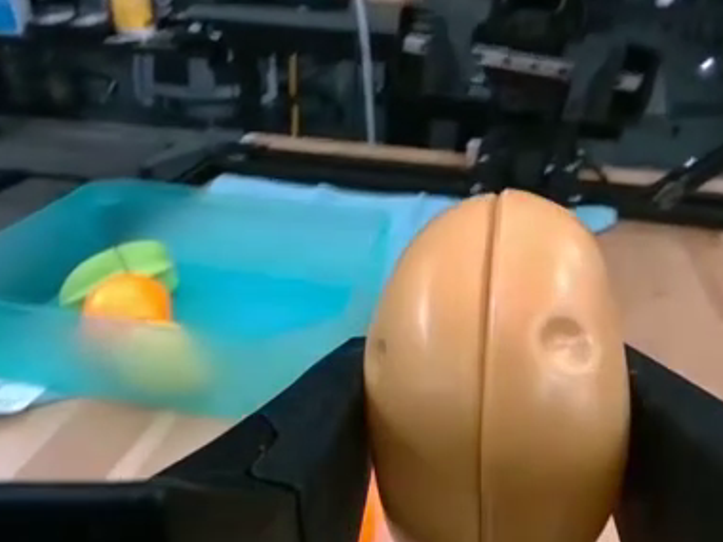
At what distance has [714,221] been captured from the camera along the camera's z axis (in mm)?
615

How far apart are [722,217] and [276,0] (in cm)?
80.5

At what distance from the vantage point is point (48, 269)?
0.481 m

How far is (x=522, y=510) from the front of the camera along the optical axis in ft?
0.246

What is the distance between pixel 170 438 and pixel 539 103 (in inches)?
13.28

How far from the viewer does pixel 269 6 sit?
41.27 inches

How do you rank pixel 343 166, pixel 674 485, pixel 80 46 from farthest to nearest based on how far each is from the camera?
1. pixel 80 46
2. pixel 343 166
3. pixel 674 485

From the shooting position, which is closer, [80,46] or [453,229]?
[453,229]

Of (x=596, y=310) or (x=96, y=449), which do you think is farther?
(x=96, y=449)

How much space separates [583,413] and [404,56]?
0.413 m

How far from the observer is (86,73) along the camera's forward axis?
3.566 m

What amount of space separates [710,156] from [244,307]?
47.9cm

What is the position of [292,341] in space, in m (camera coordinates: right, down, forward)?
(-0.036, 0.038, 0.338)

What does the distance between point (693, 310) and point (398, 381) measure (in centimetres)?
47.9

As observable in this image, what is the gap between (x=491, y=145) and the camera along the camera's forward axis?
669 millimetres

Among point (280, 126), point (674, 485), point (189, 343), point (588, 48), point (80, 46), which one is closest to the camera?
point (674, 485)

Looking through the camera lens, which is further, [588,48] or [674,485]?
[588,48]

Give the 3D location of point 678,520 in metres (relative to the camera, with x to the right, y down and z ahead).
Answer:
(0.038, 0.030, 0.071)

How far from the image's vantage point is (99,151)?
3.317 meters

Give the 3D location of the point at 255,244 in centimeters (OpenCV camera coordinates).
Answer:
(-8.5, -2.2, 52.0)

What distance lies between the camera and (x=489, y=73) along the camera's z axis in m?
0.438

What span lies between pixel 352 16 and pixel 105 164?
97.47 inches

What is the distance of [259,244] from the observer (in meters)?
0.519
